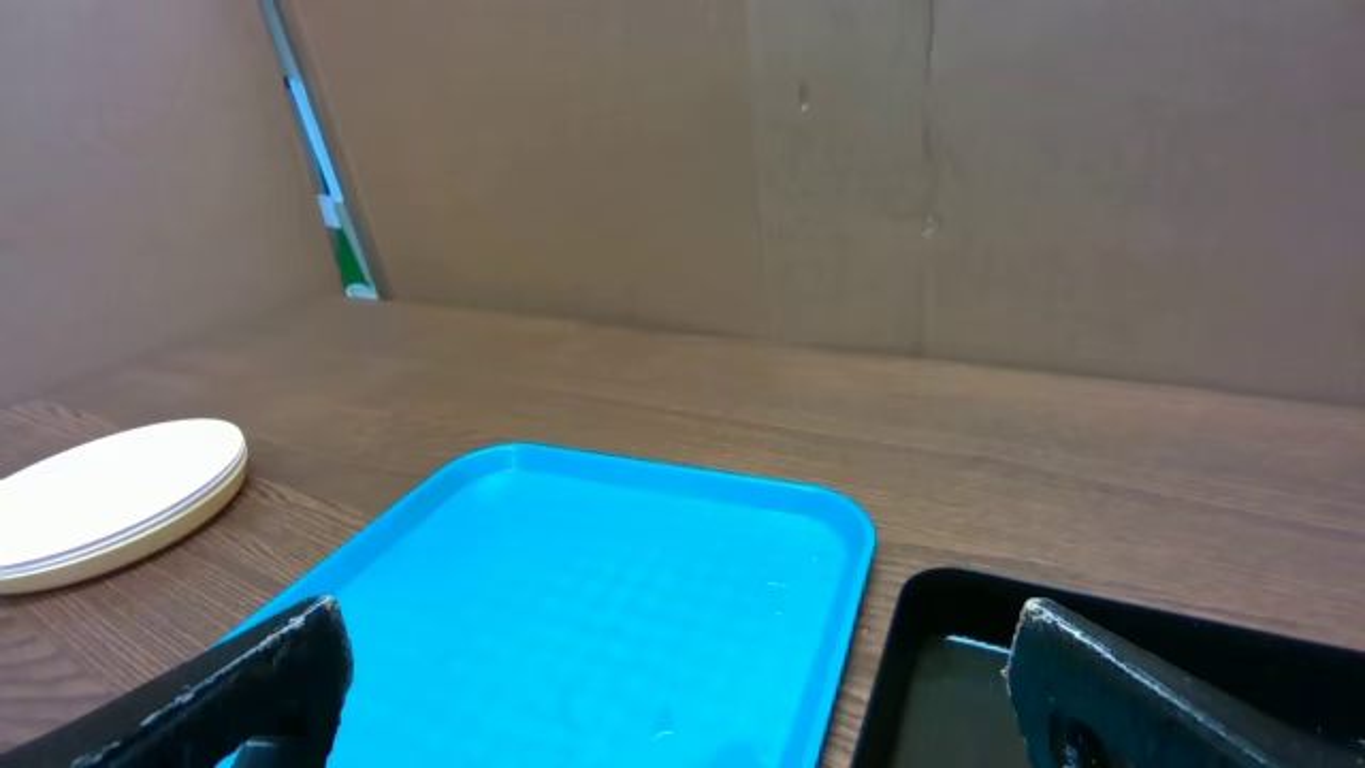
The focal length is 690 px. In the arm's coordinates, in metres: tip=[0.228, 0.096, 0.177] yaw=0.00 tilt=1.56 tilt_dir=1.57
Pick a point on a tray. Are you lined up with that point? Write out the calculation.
Tray: at (534, 577)
Where the gripper would land if lowered vertically: below the picture
Gap right in the picture ≈ -0.099 m
Gap up in the picture ≈ 0.239 m
Picture right, in the arm's axes = (cos(yaw), sin(yaw)) = (cos(0.00), sin(0.00)) = (1.000, 0.000)
Picture up, in the arm's axes = (-sin(yaw), cos(yaw)) = (0.000, 1.000)
Move = gap right · picture right + gap up · picture up = -0.099 · (1.000, 0.000) + 0.239 · (0.000, 1.000) = (-0.099, 0.239) m
Target = tip + move = (0.228, 0.096) + (-0.099, 0.239) = (0.129, 0.335) m
Length of the move = √((-0.099)² + 0.239²) = 0.259 m
Lined up (within 0.02 m)? 0.259 ≥ 0.02, so no
